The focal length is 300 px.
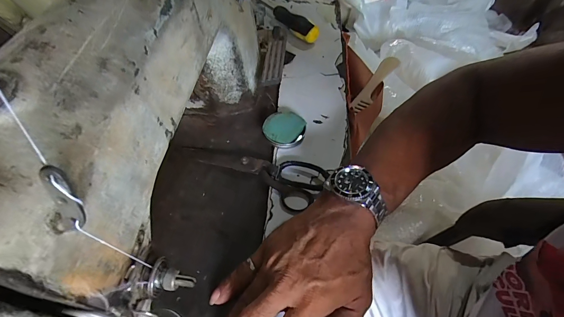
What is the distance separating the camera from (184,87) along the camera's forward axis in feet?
0.658

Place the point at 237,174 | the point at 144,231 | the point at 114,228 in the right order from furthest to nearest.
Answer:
the point at 237,174 → the point at 144,231 → the point at 114,228

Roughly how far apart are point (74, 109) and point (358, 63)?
51.2cm

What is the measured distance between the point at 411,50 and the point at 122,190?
121.3 cm

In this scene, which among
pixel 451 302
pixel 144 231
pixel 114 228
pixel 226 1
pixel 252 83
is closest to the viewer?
pixel 114 228

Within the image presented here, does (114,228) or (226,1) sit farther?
(226,1)

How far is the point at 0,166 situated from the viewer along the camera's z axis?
0.097 metres

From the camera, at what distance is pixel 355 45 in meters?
1.058

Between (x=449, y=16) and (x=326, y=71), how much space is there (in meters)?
1.295

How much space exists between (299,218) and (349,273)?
6.6cm

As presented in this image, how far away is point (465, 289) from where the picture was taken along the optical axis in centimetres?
45.6

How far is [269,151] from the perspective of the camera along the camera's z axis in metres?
0.388

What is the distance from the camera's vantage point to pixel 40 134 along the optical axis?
0.108 metres

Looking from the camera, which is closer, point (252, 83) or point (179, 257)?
point (179, 257)

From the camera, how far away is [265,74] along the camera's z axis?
0.396 m

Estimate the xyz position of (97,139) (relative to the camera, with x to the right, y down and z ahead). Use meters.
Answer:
(-0.077, -0.008, 0.123)

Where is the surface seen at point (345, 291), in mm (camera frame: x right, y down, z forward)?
(52, 109, 243)

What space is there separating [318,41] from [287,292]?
40.9 centimetres

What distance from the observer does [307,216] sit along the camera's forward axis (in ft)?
0.921

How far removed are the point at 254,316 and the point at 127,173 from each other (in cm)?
15.1

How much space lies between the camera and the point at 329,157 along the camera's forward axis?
0.381 m

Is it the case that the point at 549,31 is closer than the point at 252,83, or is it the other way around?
the point at 252,83

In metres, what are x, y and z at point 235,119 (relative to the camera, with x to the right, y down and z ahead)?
(-0.066, -0.056, 0.421)
